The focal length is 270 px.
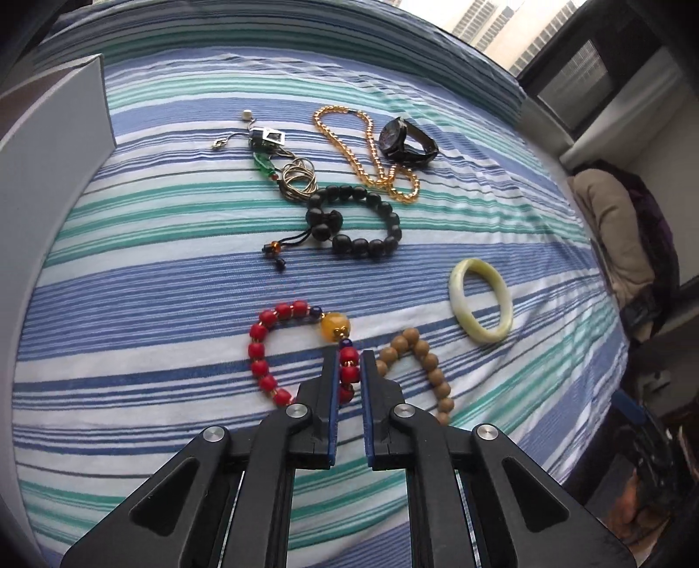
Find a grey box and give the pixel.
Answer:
(53, 153)

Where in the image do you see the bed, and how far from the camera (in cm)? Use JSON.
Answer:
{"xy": [131, 306], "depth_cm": 12.4}

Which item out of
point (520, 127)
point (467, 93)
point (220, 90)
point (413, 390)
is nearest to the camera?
point (413, 390)

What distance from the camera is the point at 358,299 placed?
0.181m

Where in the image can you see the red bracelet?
(280,345)

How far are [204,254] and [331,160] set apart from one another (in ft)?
0.466

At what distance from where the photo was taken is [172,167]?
6.56 inches

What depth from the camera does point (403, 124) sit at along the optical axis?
23.3 cm

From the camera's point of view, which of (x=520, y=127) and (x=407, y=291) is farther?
(x=520, y=127)

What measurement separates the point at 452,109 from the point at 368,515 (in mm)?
608

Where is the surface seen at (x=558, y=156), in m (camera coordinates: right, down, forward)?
(0.888, -0.558, 0.765)

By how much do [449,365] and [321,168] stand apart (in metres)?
0.192

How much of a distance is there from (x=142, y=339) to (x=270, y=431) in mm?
111

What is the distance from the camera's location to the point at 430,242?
0.229 metres

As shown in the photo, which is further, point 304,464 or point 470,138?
point 470,138

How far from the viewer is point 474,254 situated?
0.247m

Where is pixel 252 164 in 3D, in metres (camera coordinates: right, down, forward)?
(-0.077, -0.101, 0.194)

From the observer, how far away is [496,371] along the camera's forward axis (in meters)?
0.201

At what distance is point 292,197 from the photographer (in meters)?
0.192

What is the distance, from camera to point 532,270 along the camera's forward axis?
28.6cm
